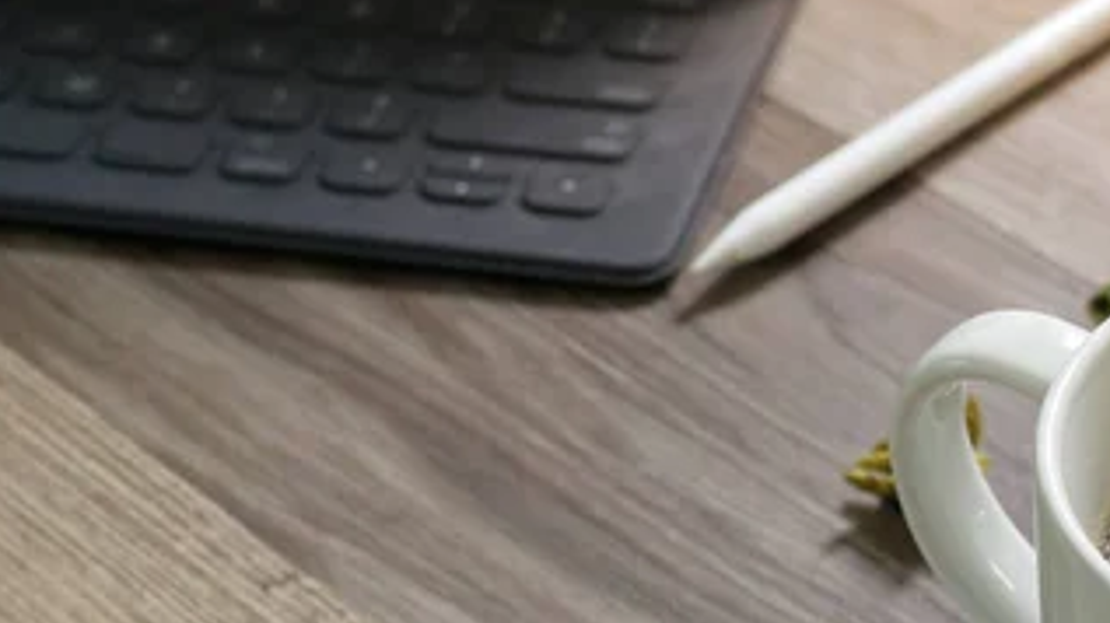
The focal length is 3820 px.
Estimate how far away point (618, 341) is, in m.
0.575
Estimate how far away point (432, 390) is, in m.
0.564
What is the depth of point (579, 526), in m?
0.533
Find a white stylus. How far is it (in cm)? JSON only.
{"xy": [1003, 75], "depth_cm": 62.9}
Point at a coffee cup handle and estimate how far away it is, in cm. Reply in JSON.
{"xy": [961, 481], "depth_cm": 45.7}
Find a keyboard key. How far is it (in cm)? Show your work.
Position in the image: (537, 131)
Edge pixels: (432, 124), (639, 138)
Span in the image = sqrt((639 - 432)**2 + (138 - 124)**2) = 207 px
True span ~ 3.3 cm
Depth = focal length * true span / span in the image = 3820 * 3.3 / 207 = 60.9 cm
